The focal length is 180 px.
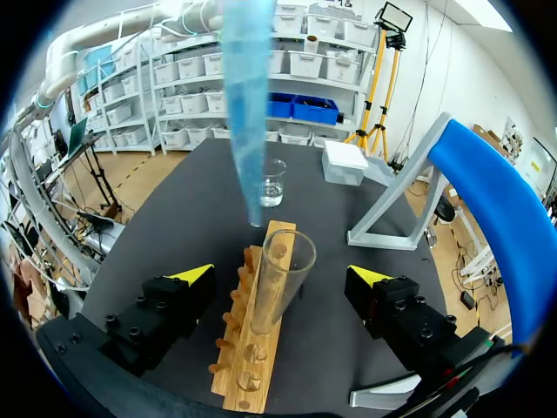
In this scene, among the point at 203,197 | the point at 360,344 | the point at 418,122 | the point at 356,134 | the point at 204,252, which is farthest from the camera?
the point at 418,122

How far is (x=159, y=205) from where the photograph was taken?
36.2cm

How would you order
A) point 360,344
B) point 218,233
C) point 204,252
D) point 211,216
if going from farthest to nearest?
point 211,216, point 218,233, point 204,252, point 360,344

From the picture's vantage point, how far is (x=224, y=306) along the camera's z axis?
22.7cm

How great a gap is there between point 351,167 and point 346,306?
0.322 metres

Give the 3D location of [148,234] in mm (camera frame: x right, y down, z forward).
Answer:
(-273, 64, 299)

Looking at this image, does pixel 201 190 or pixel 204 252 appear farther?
pixel 201 190

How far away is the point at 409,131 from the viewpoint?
6.082 feet

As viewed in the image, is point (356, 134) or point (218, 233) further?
point (356, 134)

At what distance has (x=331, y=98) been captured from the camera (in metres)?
1.876

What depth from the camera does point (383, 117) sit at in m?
1.488

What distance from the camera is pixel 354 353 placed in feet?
0.581

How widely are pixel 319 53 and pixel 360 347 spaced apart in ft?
5.941

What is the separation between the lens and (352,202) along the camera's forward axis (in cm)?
41.6

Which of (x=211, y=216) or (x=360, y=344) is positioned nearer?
(x=360, y=344)

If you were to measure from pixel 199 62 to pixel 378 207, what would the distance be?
2.069 metres

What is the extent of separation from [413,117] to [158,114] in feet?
10.613

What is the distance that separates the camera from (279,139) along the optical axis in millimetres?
1921

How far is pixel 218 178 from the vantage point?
1.492 ft

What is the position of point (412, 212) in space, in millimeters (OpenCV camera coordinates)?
(350, 23, 405)

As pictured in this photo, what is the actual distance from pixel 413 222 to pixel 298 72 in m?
1.485

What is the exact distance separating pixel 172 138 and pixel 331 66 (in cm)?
191.4

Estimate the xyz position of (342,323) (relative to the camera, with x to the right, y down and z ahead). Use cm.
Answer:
(8.7, 17.4, 21.5)
